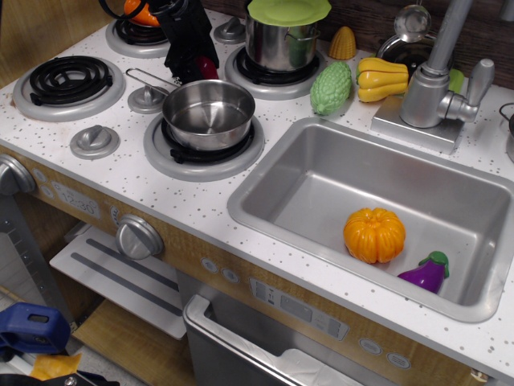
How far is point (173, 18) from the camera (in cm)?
53.0
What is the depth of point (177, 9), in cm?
52.0
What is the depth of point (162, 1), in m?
0.522
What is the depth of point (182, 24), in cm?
53.3
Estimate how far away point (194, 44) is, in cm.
54.5
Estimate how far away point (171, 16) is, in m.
0.528
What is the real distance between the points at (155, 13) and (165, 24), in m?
0.017
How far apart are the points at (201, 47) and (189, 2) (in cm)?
8.2
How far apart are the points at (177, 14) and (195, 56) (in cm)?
6.4
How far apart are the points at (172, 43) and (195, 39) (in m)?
0.031
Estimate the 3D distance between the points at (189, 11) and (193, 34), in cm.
2.7
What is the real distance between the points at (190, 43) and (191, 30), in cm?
1.7
